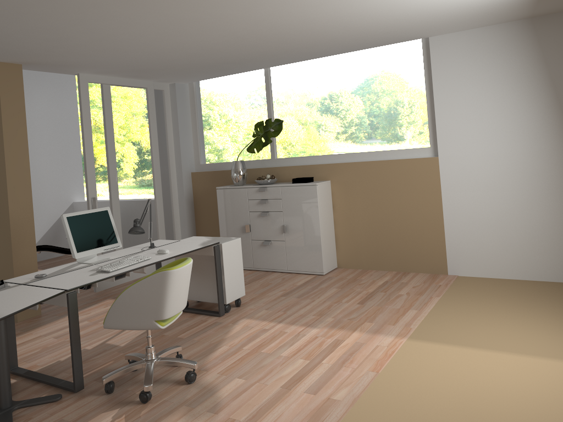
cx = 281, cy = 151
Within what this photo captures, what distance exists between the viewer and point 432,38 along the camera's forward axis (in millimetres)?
5312

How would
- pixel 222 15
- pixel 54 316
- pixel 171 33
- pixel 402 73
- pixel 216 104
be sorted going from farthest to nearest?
pixel 216 104
pixel 402 73
pixel 54 316
pixel 171 33
pixel 222 15

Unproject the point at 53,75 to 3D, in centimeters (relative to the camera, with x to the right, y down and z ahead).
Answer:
(-402, -135, 854)

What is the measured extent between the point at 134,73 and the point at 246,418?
4.47m

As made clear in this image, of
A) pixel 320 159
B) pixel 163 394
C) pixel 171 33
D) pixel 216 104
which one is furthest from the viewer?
pixel 216 104

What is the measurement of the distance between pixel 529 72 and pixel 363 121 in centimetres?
187

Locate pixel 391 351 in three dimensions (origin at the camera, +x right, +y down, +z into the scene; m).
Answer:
(0.79, 1.44, 3.46)

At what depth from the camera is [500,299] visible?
14.5ft

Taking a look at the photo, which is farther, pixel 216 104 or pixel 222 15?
pixel 216 104

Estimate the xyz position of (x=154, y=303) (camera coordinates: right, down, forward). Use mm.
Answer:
(-813, 970, 3091)

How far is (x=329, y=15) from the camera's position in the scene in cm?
415

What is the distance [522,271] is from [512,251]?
215 mm

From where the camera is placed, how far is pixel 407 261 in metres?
5.56

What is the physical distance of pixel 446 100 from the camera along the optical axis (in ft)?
17.3

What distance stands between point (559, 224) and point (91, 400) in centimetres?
437

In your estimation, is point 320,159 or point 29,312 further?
point 320,159

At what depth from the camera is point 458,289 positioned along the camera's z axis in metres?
4.80

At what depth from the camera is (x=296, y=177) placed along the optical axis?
6.28 m

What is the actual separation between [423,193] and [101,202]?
3.84 m

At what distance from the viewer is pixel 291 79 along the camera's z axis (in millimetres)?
6386

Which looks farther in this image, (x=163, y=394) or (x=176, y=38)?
(x=176, y=38)

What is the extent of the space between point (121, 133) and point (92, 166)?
0.64m

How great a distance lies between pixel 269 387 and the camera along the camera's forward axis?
309 centimetres
